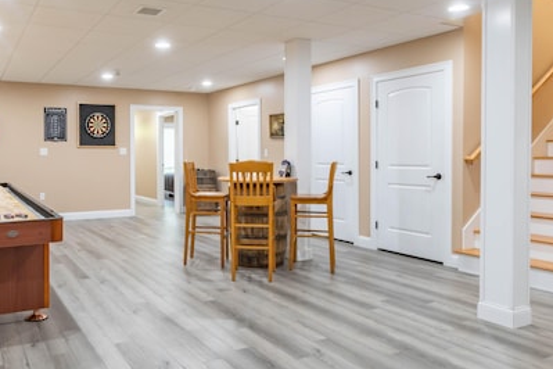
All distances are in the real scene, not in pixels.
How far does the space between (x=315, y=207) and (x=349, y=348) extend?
11.8 ft

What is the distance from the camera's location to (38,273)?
10.9 feet

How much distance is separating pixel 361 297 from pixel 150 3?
9.50 ft

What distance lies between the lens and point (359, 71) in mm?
6253

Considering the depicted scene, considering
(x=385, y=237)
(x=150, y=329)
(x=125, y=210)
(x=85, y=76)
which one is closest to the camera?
(x=150, y=329)

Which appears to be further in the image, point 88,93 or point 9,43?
point 88,93

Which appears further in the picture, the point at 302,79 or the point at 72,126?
the point at 72,126

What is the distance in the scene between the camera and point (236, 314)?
3.59 m

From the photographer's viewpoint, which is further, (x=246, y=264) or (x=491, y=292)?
(x=246, y=264)

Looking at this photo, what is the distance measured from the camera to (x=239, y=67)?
6891 mm

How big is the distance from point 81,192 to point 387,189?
517cm

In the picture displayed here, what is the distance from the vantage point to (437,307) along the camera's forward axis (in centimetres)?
393

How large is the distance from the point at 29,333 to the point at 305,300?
2014 millimetres

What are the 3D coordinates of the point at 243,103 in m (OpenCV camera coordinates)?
(-0.59, -1.42, 8.59)

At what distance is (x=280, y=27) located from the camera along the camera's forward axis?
475 centimetres

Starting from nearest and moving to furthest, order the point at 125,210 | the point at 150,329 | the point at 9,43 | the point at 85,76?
the point at 150,329 < the point at 9,43 < the point at 85,76 < the point at 125,210

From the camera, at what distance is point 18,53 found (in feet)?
18.0

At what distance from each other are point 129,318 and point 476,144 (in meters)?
3.80

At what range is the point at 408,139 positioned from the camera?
18.8 ft

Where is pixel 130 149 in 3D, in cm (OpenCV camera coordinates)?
(-265, -64, 876)

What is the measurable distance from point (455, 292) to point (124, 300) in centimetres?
270

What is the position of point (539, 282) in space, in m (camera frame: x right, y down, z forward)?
(2.18, 0.81, 4.55)

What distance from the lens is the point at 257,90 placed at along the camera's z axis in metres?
8.26
